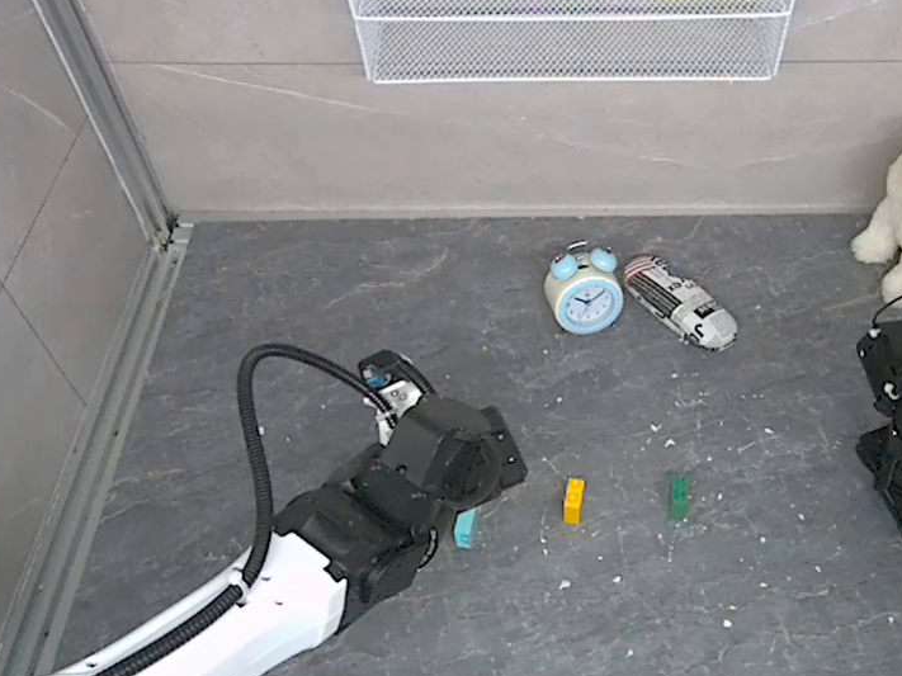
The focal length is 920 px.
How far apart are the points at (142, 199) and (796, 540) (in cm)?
91.7
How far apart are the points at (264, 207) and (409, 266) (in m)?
0.240
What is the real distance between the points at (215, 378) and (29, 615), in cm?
30.0
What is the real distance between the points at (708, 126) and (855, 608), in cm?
59.0
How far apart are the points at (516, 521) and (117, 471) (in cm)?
43.8
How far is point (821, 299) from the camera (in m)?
1.143
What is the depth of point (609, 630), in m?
0.883
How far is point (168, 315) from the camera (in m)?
1.141
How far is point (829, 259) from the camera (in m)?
1.186
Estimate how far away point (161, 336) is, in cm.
111.8
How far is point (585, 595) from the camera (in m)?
0.904
